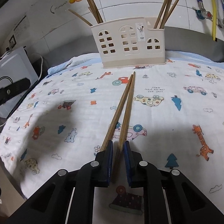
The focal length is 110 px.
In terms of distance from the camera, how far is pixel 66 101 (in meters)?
0.229

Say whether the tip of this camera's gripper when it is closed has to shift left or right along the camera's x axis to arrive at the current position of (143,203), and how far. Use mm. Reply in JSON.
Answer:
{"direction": "right", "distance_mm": 23}

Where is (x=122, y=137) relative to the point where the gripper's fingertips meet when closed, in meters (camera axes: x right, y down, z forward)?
(0.006, -0.011, 0.005)

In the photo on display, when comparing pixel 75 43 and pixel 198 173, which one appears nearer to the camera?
pixel 198 173

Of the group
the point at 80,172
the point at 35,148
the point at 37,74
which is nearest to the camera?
the point at 80,172

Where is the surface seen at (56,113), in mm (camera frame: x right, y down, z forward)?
(-121, 3, 208)

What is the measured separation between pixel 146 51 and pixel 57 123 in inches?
10.79

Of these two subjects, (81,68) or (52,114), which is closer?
(52,114)

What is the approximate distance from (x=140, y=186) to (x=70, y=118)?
16.2 cm

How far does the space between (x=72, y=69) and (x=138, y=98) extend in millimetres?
340

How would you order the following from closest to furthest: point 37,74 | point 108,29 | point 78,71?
1. point 108,29
2. point 78,71
3. point 37,74

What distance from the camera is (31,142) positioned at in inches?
6.64

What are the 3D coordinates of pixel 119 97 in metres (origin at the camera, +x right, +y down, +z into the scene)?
(0.015, -0.028, 0.193)

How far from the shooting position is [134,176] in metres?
0.066

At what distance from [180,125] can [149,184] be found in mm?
102

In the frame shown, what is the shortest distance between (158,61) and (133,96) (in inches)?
6.41

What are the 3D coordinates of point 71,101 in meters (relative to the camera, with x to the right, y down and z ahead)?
(-0.091, -0.023, 0.224)

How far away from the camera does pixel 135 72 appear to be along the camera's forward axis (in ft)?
0.801

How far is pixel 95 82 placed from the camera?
25.3 centimetres

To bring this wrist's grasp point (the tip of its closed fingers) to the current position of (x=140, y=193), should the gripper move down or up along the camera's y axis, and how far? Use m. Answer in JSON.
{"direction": "down", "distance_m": 0.040}

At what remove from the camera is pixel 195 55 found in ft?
0.895

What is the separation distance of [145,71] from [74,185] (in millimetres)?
258

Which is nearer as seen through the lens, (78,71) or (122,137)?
(122,137)

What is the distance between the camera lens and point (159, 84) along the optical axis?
19.0cm

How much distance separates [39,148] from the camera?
0.153m

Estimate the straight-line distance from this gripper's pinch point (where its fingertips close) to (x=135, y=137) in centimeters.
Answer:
2.5

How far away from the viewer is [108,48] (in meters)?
0.257
